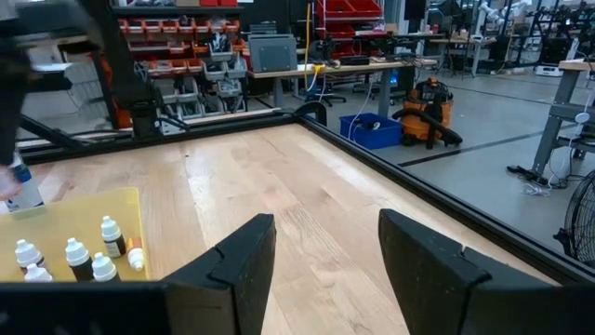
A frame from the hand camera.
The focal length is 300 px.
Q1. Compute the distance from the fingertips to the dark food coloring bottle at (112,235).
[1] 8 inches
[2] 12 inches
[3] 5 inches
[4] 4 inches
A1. [2] 12 inches

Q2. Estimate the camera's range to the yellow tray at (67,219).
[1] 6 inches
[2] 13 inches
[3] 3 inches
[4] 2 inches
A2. [2] 13 inches

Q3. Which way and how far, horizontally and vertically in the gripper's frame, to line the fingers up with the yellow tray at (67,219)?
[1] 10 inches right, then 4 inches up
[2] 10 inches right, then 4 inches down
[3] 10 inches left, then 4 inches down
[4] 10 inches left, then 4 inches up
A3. [3] 10 inches left, then 4 inches down

